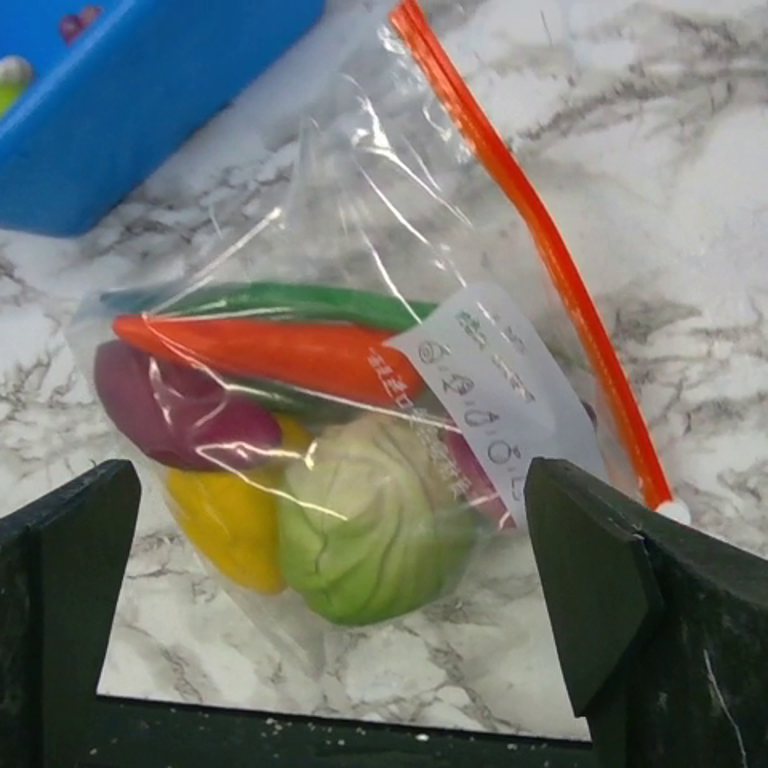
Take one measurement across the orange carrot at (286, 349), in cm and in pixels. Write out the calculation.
True size ≈ 13.8 cm
Edge pixels: (120, 316), (419, 376)
Size in the image = √((419 − 120)² + (376 − 316)²) = 305 px
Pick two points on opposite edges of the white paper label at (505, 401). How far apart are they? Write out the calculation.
True size ≈ 4.8 cm
Edge pixels: (462, 432), (556, 365)
Size in the image = √((556 − 462)² + (432 − 365)²) = 115 px
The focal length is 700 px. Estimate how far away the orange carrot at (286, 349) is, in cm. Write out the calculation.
Distance = focal length × true size / size in the image = 700 × 13.8 / 305 = 31.7 cm
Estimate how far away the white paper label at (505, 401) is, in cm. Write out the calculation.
Distance = focal length × true size / size in the image = 700 × 4.8 / 115 = 29.2 cm
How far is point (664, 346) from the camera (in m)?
0.341
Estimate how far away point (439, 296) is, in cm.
38.5
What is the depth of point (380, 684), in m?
0.380
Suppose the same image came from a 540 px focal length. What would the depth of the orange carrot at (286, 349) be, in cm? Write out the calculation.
Distance = focal length × true size / size in the image = 540 × 13.8 / 305 = 24.4 cm
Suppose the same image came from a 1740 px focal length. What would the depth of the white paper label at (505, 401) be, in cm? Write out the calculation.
Distance = focal length × true size / size in the image = 1740 × 4.8 / 115 = 72.6 cm
